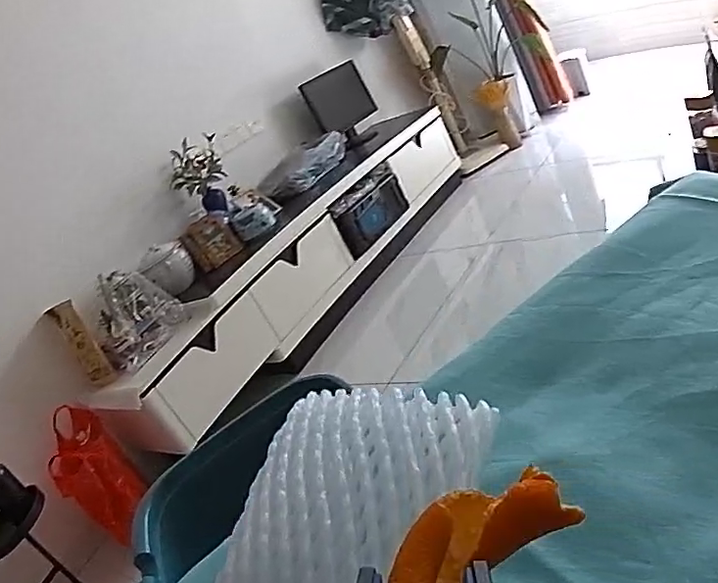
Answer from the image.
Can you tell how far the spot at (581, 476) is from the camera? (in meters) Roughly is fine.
Its depth is about 0.19 meters.

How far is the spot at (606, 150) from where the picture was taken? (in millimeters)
About 2557 millimeters from the camera.

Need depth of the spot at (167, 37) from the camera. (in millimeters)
Roughly 2104 millimeters from the viewpoint.

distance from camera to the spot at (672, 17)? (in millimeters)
Estimated at 3680 millimeters.

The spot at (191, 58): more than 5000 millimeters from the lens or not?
no

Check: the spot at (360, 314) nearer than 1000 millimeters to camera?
no

